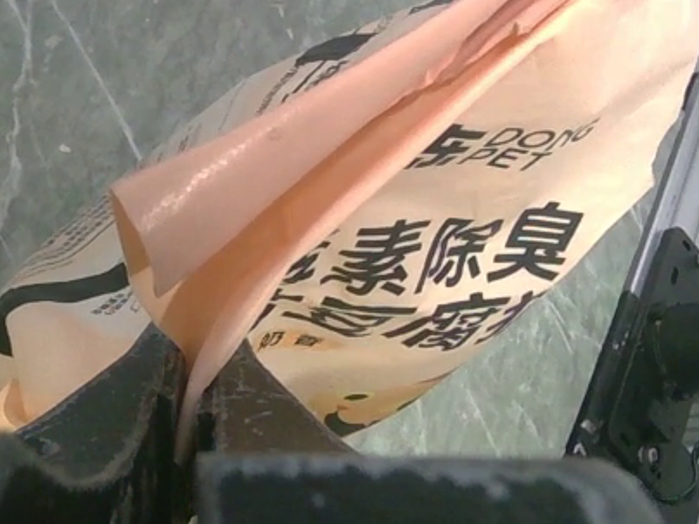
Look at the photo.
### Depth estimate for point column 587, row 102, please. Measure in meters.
Its depth is about 0.149 meters.

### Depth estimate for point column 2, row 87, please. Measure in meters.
Its depth is about 0.319 meters.

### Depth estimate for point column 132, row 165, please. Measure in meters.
Its depth is about 0.353 meters.

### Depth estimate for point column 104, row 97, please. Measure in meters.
Its depth is about 0.350 meters.

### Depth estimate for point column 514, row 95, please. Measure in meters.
Its depth is about 0.140 meters.

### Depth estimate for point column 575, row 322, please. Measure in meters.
Its depth is about 0.536 meters.

